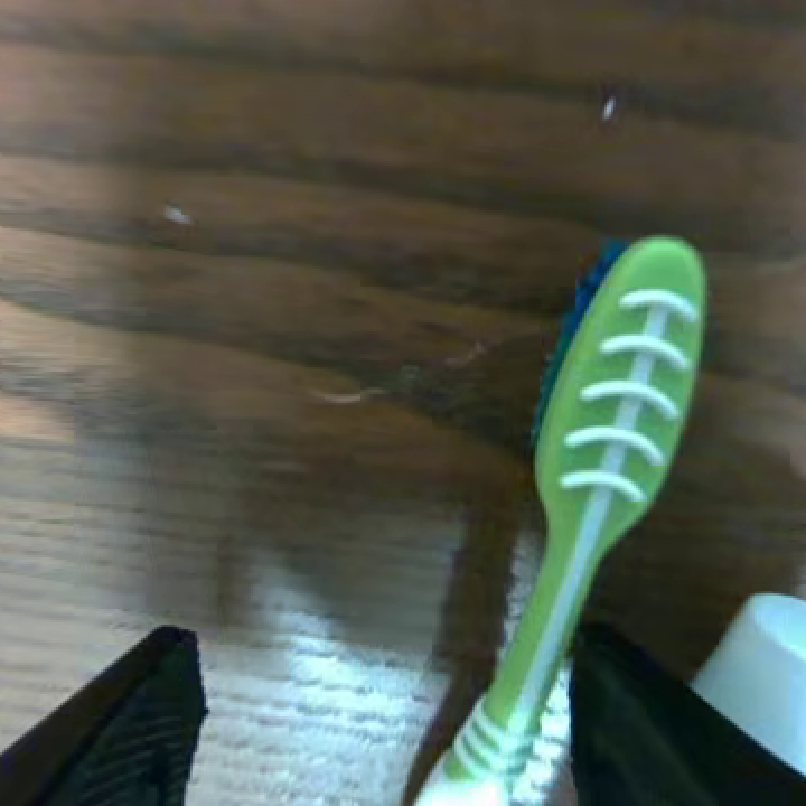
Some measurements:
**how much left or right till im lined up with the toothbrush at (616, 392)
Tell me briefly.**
2.6 centimeters right, more or less.

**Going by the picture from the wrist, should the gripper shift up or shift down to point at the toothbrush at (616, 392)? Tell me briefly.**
Up, as the camera sees it.

